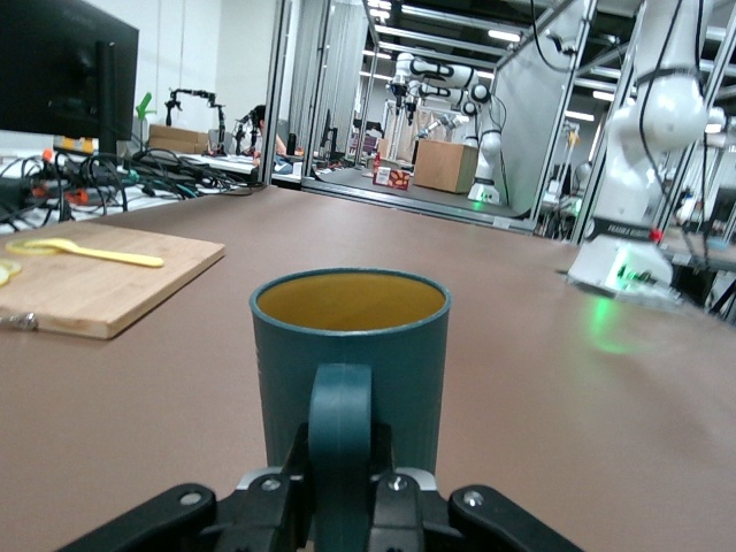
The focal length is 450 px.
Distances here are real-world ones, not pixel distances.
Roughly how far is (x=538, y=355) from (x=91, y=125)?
3.850ft

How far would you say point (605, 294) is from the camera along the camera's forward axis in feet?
3.02

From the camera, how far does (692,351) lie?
650 mm

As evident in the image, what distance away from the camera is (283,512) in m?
0.10

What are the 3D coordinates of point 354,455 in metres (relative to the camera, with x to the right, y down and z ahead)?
(-0.005, 0.051, 0.129)

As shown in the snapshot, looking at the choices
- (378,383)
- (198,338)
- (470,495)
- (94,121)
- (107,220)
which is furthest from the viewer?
(94,121)

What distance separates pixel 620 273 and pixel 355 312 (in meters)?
0.88

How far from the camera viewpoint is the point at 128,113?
1249 millimetres

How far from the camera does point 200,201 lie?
1.14 m

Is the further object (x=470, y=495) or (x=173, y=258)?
(x=173, y=258)

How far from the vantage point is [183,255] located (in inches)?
23.86

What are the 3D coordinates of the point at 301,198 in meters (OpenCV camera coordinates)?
(-0.238, -0.282, 1.522)

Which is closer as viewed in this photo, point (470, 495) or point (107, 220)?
point (470, 495)

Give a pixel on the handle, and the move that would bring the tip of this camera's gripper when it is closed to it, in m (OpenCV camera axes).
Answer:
[340,420], offset (0.001, -0.021, -0.034)

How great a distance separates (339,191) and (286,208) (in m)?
0.91

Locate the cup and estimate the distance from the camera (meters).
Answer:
[350,346], 0.145 meters

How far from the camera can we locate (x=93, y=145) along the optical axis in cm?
119.6

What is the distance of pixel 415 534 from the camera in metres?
0.09

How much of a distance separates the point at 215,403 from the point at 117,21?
3.973ft
